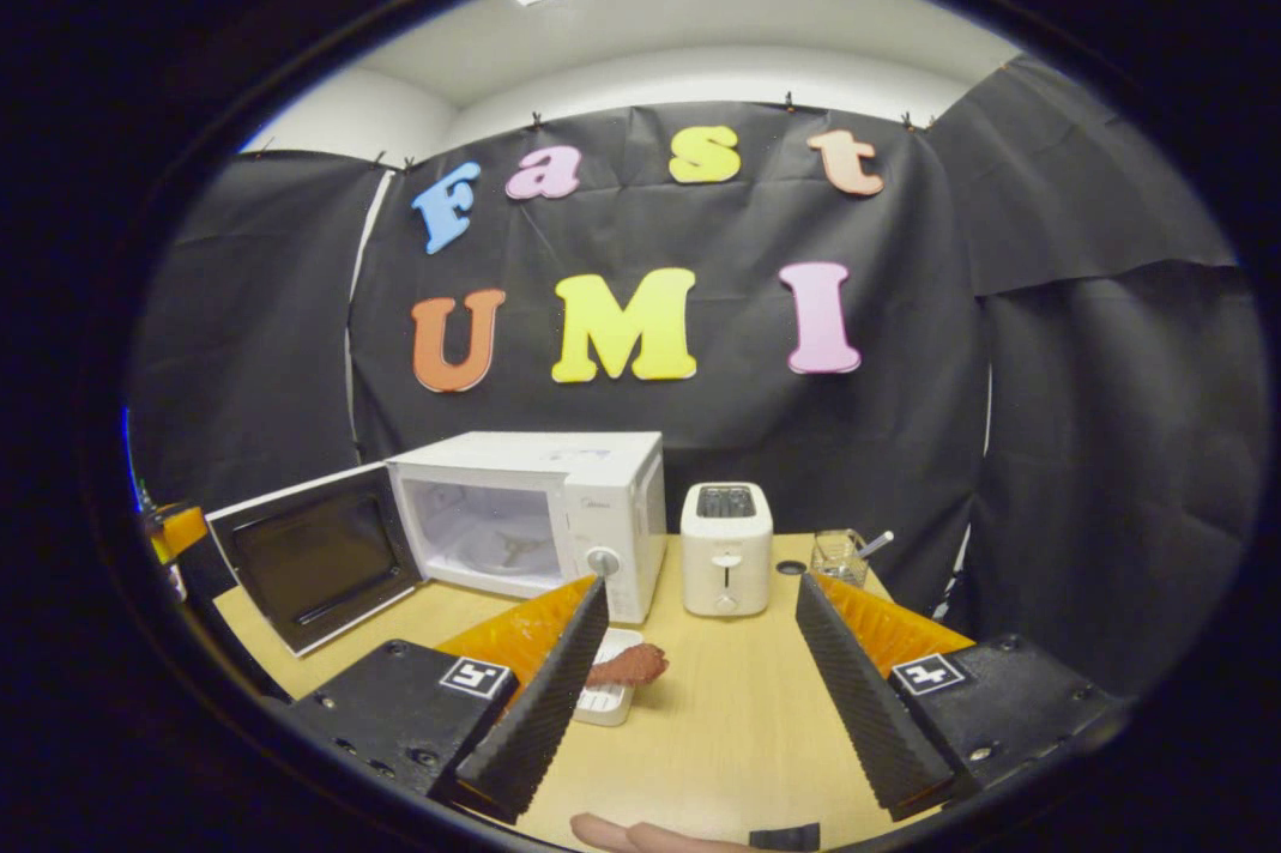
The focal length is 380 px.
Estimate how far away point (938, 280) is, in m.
0.754
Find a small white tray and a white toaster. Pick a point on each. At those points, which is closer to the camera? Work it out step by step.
Small white tray: at (608, 697), depth ≈ 27.8 cm
White toaster: at (725, 546), depth ≈ 47.4 cm
Depths: 27.8 < 47.4
Closer to the camera: small white tray
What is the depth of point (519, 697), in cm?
6.3
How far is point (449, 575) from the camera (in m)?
0.516
